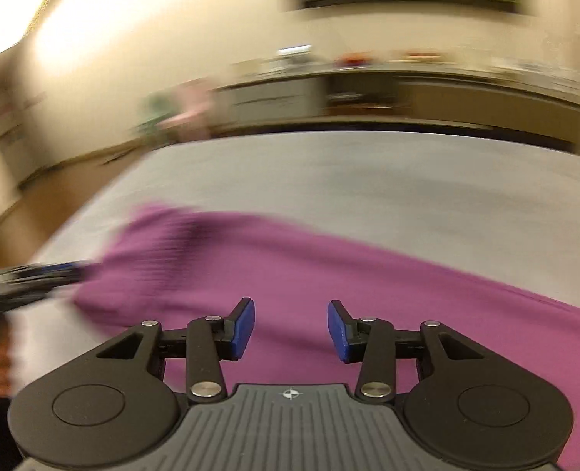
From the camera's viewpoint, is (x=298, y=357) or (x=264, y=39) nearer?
(x=298, y=357)

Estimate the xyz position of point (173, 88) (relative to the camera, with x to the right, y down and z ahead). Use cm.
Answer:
(-99.3, -124.7, 206.5)

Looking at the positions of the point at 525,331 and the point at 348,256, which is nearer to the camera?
the point at 525,331

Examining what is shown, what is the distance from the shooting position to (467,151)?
430mm

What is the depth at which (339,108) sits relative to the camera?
1499mm

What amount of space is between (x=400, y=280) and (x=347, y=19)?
1.814 m

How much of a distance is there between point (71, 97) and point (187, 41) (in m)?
1.899

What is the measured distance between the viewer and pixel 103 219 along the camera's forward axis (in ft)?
1.632

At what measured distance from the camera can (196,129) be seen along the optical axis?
2.146m

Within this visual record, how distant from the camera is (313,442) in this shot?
44mm

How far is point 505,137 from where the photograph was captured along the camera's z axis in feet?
3.913

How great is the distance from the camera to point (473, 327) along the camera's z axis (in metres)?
0.199

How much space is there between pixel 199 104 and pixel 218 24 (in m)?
0.693

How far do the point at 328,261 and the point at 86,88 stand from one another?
11.175 feet

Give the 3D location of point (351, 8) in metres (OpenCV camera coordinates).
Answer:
(0.363, -1.403, 1.328)

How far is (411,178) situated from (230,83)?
1717 mm

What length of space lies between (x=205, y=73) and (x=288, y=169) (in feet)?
6.412

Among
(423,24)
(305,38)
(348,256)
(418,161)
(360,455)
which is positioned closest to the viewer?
(360,455)

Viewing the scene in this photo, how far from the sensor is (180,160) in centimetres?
63.4

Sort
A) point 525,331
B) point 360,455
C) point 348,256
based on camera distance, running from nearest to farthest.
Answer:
point 360,455 < point 525,331 < point 348,256

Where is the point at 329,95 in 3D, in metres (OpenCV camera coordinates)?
(0.232, -0.846, 1.577)

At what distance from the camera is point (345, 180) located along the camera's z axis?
41.6cm

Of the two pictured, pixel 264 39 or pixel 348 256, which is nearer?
pixel 348 256
